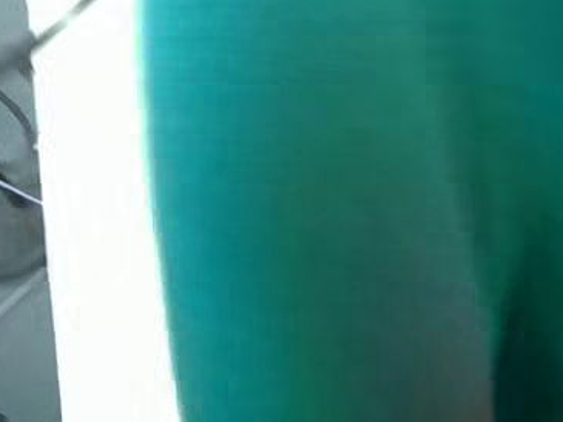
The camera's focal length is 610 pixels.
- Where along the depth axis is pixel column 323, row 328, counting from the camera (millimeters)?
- About 59 mm from the camera.
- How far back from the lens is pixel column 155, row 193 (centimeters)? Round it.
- Roughly 6 cm from the viewpoint.
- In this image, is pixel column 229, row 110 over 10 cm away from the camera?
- no
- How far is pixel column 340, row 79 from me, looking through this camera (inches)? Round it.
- The depth is 2 in.
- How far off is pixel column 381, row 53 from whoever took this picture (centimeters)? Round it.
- It's 6 cm away.
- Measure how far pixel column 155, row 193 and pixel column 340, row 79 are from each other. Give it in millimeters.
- Approximately 21 mm.
